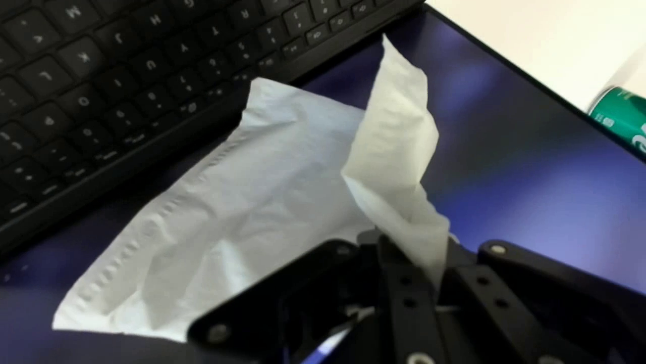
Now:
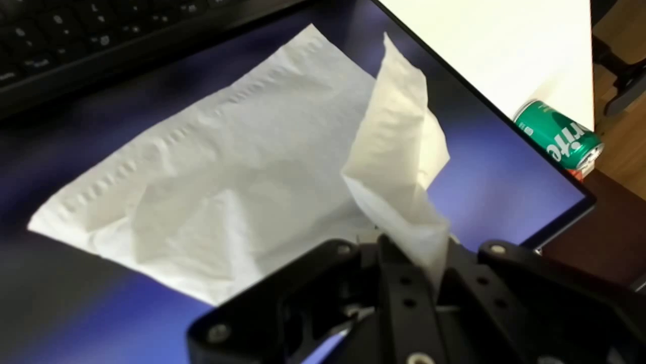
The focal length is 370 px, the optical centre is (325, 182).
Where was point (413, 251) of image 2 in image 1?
on the gripper
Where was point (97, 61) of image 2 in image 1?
[184, 129]
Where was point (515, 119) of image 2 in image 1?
[590, 111]
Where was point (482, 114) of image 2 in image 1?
[589, 139]
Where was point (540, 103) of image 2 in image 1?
[619, 90]
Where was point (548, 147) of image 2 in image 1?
[633, 139]
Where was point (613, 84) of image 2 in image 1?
out of view
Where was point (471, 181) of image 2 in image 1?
[590, 220]
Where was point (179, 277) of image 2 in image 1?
hidden
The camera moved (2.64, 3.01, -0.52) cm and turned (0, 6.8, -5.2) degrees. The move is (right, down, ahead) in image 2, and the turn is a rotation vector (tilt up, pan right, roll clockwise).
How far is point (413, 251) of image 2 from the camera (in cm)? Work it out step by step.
In image 1: it moves with the camera, so can't triangulate
Depth ≈ 12.1 cm
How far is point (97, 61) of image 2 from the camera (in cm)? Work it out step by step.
In image 1: (184, 129)
Lens distortion: small
Without the rotation = (184, 129) rotated by (0, -6.8, 5.2) degrees = (137, 111)
Disparity in y = 111 - 61 = 50 px
Pixels from centre = 111 - 182 = -71 px
Depth = (focal length · move down - pixels from centre · move ahead) / disparity = (370 · 3.01 - (-71) · (-0.52)) / 50 = (1113.7 - 36.92) / 50 = 1076.78 / 50 = 21.5 cm
